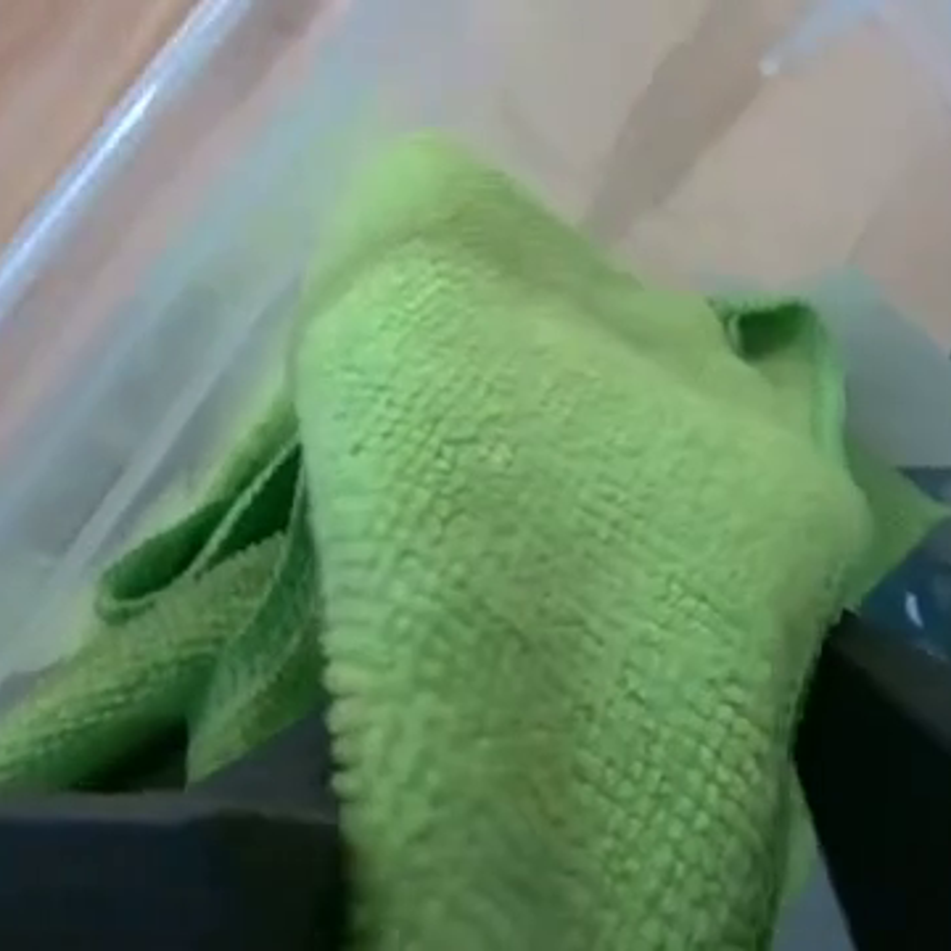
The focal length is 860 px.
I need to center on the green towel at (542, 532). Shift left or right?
Left
